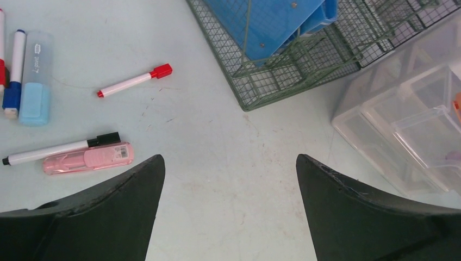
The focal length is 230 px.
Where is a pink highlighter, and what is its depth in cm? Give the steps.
Pixel: (114, 155)
Edge pixels: (86, 148), (89, 169)
Apparent size = √((89 - 86)² + (169 - 148)²) = 21 px
True size ≈ 2.3 cm
Depth = focal length × true size / apparent size = 230 × 2.3 / 21 = 25.2 cm
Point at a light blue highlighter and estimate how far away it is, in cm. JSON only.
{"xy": [34, 111], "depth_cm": 24.0}
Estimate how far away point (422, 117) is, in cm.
27.5
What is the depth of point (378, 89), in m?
0.400
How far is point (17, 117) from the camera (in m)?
0.245
